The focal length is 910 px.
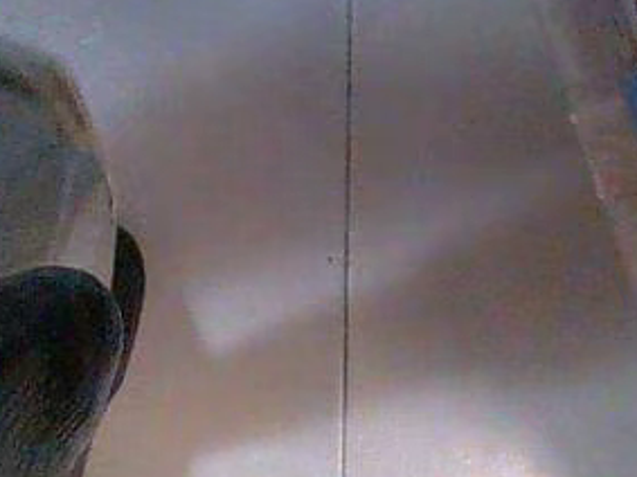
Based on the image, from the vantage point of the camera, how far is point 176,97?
0.529 m

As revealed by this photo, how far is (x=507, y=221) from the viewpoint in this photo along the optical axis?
562mm

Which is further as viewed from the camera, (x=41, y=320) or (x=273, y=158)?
(x=273, y=158)

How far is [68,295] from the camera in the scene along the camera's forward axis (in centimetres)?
9.2

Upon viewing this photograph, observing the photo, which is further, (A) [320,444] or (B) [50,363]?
(A) [320,444]

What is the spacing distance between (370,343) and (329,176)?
0.105m

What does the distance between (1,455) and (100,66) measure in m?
0.473

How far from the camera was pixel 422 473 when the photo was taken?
1.868 feet

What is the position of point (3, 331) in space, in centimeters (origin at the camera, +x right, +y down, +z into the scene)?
(-2.7, 0.8, 7.9)

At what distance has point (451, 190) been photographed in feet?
1.835

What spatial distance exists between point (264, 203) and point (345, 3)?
0.128 m

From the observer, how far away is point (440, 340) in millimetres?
562

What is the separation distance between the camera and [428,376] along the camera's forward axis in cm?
56.5

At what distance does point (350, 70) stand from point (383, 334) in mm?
161

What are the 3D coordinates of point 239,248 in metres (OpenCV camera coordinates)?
(-0.047, 0.006, 0.544)

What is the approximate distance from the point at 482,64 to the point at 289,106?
0.400ft

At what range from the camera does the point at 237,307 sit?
54.7cm

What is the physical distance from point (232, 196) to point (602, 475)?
293 mm

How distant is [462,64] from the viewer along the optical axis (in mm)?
553

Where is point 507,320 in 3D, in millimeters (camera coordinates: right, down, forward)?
(117, 51, 566)
